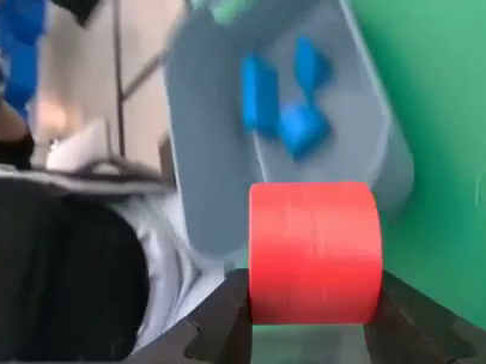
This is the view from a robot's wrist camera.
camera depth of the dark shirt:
487 mm
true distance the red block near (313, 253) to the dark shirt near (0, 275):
530 mm
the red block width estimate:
30 mm
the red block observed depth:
89 mm
